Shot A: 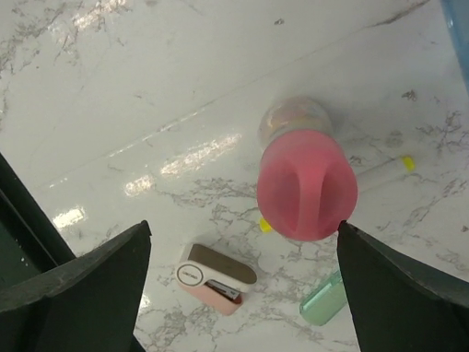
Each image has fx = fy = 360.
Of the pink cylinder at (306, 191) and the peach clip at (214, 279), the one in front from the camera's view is the pink cylinder.
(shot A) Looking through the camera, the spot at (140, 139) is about two hundred seventy-six millimetres away.
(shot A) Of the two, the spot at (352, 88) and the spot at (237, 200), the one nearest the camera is the spot at (352, 88).
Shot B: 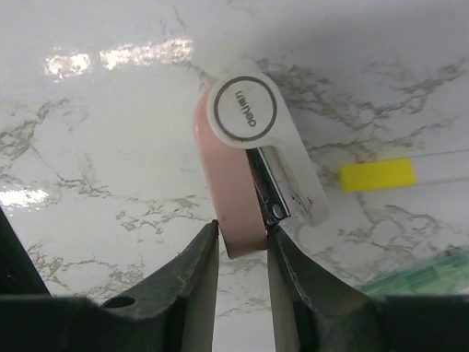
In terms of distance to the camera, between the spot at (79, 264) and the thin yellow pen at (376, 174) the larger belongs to the spot at (79, 264).
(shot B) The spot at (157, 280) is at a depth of eighty-nine millimetres.
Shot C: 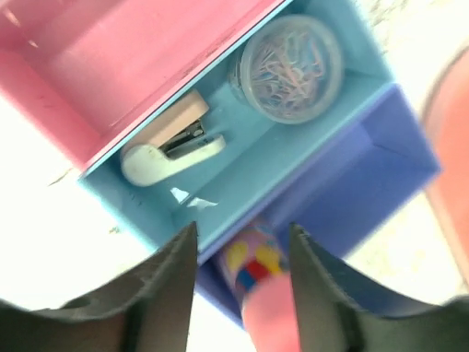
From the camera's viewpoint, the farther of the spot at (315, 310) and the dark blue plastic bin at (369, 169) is the dark blue plastic bin at (369, 169).
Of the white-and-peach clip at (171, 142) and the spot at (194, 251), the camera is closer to the spot at (194, 251).
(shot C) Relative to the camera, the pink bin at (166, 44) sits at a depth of two hundred thirty-three millimetres.
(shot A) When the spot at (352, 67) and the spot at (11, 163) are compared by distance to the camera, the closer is the spot at (352, 67).
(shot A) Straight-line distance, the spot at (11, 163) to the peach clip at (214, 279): one hundred eighty-eight millimetres.
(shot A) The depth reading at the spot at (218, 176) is two hundred eighty millimetres.
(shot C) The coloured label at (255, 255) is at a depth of two hundred thirteen millimetres.
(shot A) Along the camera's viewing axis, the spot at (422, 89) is two hundred forty-three millimetres out.
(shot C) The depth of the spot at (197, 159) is two hundred thirty-one millimetres.
